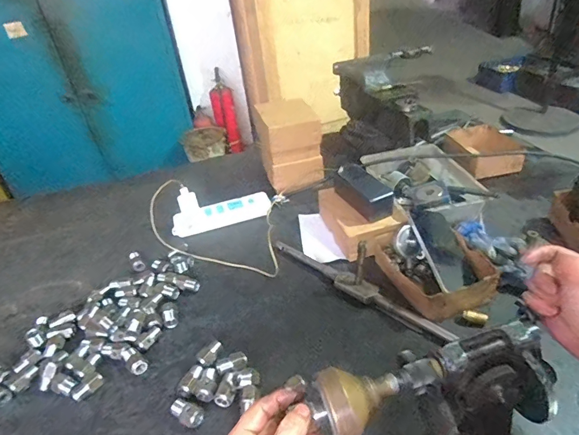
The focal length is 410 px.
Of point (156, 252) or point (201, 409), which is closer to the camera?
point (201, 409)

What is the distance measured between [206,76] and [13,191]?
1317 millimetres

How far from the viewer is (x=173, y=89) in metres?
2.368

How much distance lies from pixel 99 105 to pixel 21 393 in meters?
1.939

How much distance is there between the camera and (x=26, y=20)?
74.81 inches

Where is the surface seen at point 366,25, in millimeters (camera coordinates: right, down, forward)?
(428, -1071, 2285)

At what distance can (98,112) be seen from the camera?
2224 mm

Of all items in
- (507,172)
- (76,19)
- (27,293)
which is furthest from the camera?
(76,19)

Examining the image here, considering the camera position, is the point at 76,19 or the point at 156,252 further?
the point at 76,19

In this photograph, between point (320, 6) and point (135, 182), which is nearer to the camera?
point (135, 182)

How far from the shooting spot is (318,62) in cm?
225.9

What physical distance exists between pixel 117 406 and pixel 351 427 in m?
0.387

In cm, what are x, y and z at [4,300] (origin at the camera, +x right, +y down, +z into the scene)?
(-54.9, 16.0, 78.8)

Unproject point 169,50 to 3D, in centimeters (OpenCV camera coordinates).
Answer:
(-66.3, -92.0, 225.6)

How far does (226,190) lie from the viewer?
1.310 metres

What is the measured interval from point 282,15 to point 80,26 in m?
0.979

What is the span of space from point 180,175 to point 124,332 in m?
0.700

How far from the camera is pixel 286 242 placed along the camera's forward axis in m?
0.820

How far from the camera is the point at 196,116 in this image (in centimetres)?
252.6

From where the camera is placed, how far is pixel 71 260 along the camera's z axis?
2.822 feet

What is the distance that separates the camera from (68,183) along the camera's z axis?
7.843ft

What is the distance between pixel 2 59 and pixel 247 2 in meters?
1.226

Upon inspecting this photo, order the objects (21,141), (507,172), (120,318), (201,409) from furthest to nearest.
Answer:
(21,141), (507,172), (120,318), (201,409)
